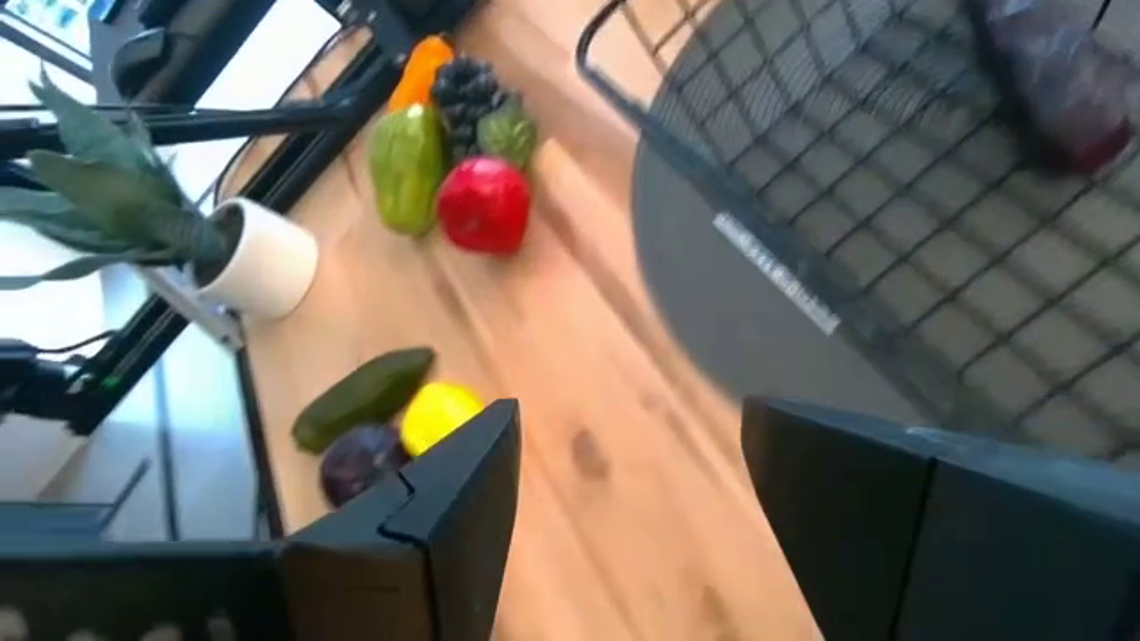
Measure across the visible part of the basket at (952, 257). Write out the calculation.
True size ≈ 14.7 cm
Opposite edges: (799, 309), (991, 88)
Size in the image = √((991 − 799)² + (309 − 88)²) = 293 px
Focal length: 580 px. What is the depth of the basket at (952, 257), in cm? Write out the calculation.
Distance = focal length × true size ÷ size in the image = 580 × 14.7 ÷ 293 = 29.1 cm
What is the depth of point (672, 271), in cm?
35.0
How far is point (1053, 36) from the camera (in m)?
0.250
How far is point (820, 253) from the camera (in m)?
0.308
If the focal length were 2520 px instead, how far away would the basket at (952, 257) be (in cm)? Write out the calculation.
Distance = focal length × true size ÷ size in the image = 2520 × 14.7 ÷ 293 = 126.4 cm
